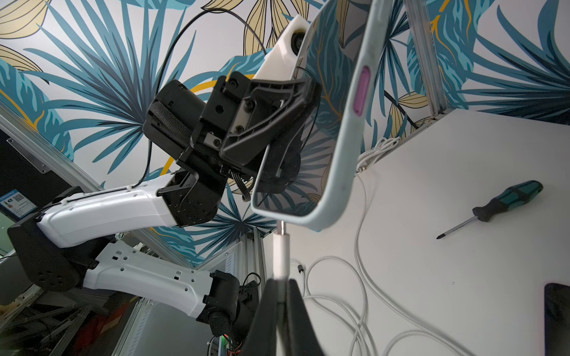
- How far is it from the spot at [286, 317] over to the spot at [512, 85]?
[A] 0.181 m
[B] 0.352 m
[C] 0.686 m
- [C]
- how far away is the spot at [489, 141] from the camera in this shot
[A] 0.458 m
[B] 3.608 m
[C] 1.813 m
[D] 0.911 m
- [A]
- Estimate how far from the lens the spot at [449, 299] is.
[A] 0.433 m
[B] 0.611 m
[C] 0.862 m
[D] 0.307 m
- [D]
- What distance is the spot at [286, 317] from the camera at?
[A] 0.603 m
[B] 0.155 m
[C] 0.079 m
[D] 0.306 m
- [C]
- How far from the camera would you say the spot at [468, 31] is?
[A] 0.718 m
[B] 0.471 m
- [B]
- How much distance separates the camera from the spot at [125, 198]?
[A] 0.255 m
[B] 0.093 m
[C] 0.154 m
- [A]
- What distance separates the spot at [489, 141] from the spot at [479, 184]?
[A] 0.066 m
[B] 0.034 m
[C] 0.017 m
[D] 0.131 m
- [D]
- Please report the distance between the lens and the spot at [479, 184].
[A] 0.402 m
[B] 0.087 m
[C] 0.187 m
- [A]
